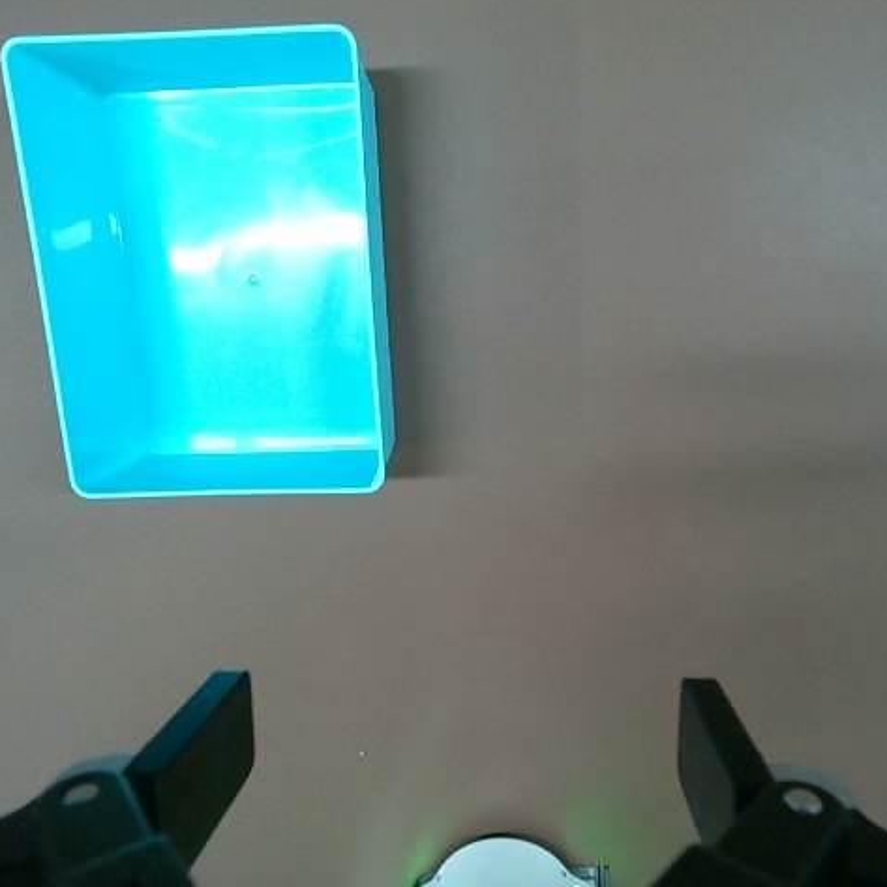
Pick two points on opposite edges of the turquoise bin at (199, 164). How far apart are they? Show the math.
Actual span ≈ 32.5 cm
Edge pixels: (185, 32), (212, 493)
Span in the image = sqrt((212 - 185)^2 + (493 - 32)^2) = 462 px
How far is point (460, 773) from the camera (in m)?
0.709
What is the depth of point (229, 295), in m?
0.617
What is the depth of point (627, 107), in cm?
57.8
